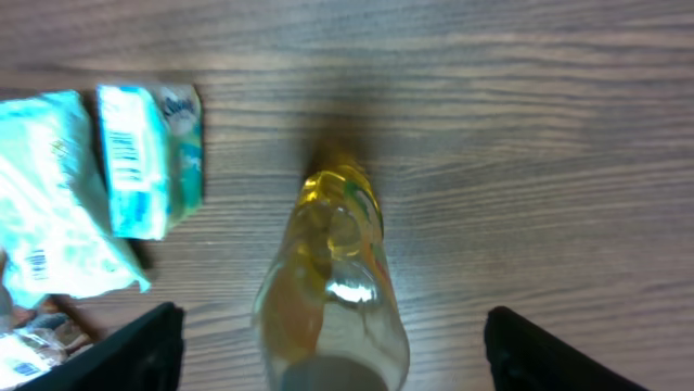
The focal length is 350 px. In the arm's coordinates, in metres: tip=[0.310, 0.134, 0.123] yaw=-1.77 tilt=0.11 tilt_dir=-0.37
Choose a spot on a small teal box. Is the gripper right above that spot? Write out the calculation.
Small teal box: pixel (136, 163)
Going straight down, the gripper lands at: (340, 185)
Gap right in the picture ~ -0.095 m
Gap up in the picture ~ 0.025 m
Picture right, in the arm's axes = (cos(yaw), sin(yaw)) = (cos(-1.77), sin(-1.77)) = (-0.198, -0.980)
Picture up, in the arm's axes = (-sin(yaw), cos(yaw)) = (0.980, -0.198)
Move = gap right * picture right + gap up * picture up = -0.095 * (-0.198, -0.980) + 0.025 * (0.980, -0.198) = (0.043, 0.088) m
Goal = tip + move = (0.310, 0.134) + (0.043, 0.088) = (0.353, 0.222) m
Length of the move = sqrt(0.043**2 + 0.088**2) = 0.098 m
Lined up (within 0.02 m)? 0.098 >= 0.02, so no
